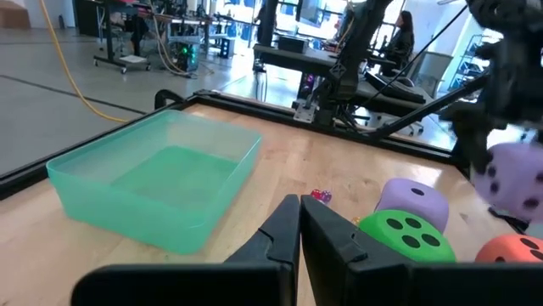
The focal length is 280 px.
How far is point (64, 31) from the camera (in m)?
4.908
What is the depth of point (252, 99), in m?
0.841
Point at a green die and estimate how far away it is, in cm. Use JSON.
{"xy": [400, 229], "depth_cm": 27.8}
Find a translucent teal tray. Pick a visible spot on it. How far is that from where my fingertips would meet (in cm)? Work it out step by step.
Where the fingertips would meet: at (299, 204), depth ≈ 11.0 cm
Translucent teal tray: at (148, 184), depth ≈ 40.0 cm
Forward = object depth - fingertip depth = 40.0 - 11.0 = 29.0 cm
Right of the fingertips ≈ -19.4 cm
Down from the fingertips ≈ 2.2 cm
Straight-line distance = √(forward² + right² + down²) = √(29.0² + (-19.4)² + 2.2²) = 35.0 cm
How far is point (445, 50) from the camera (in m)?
3.935
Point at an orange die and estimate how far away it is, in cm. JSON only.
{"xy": [512, 247], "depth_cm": 29.3}
